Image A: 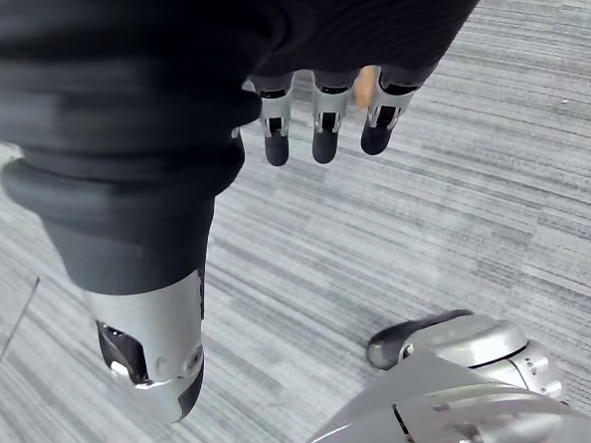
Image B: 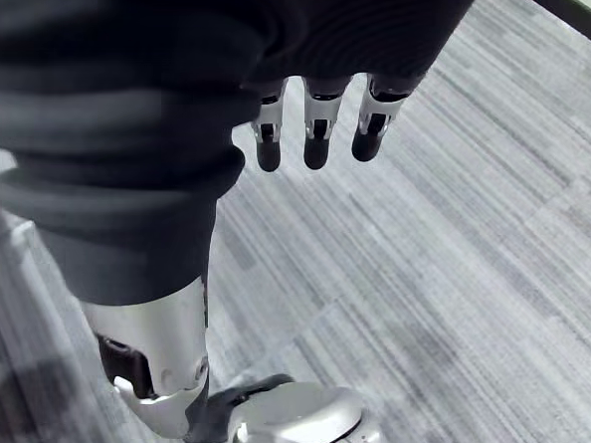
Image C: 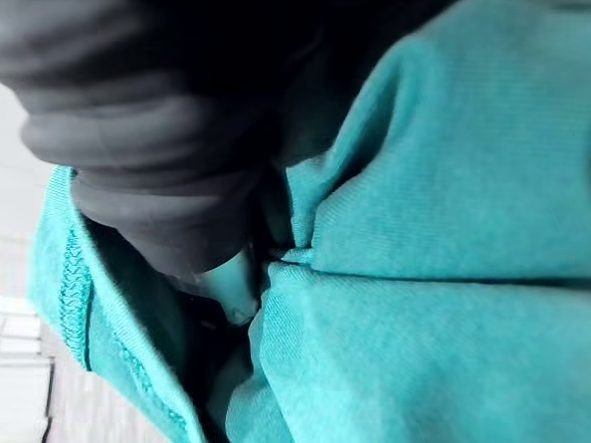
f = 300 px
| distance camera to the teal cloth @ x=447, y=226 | 0.058 m |
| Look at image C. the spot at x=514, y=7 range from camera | 0.051 m |
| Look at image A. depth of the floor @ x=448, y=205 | 0.600 m |
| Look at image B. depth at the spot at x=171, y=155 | 0.065 m |
